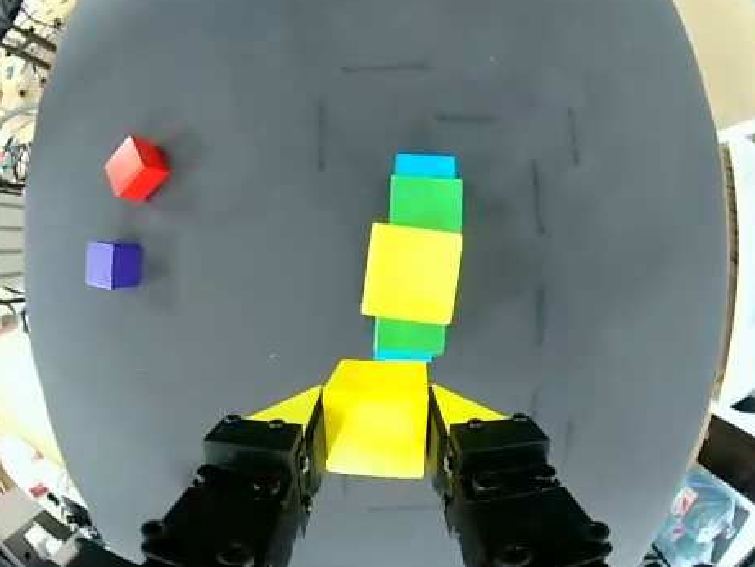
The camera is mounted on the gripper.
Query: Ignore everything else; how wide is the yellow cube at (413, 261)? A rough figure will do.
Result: 3 centimeters.
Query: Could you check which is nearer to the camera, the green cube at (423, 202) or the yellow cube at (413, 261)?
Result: The yellow cube.
